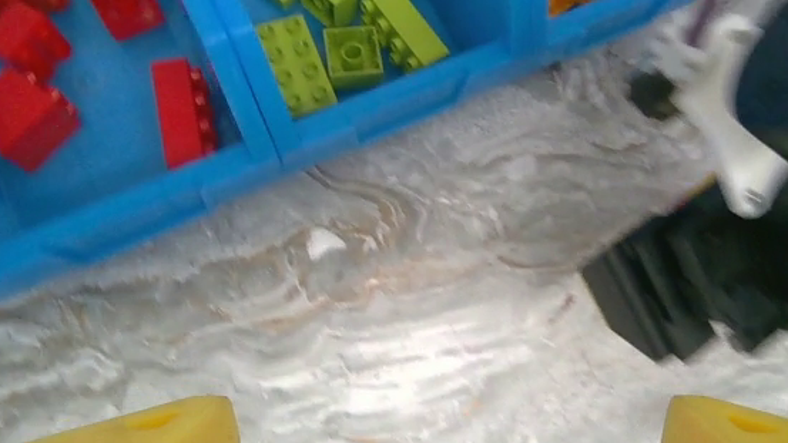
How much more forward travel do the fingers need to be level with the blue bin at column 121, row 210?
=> 16.6 centimetres.
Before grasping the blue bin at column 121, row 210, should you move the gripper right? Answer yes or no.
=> No.
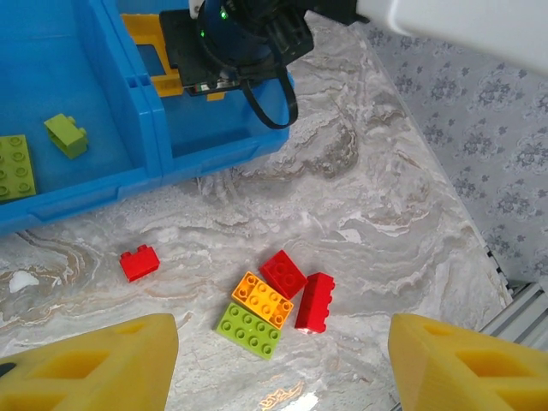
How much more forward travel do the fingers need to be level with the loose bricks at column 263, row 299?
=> 21.1 centimetres.
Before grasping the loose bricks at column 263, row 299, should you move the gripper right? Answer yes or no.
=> No.
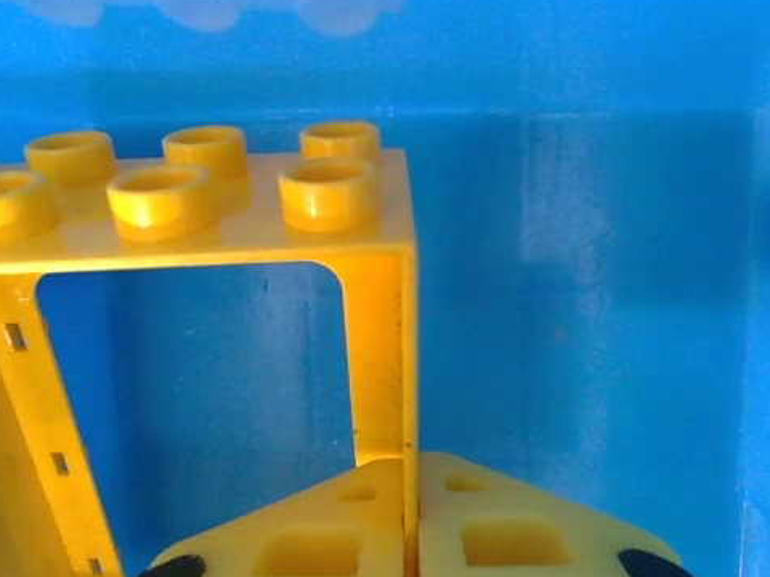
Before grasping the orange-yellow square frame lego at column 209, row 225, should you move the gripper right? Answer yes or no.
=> No.
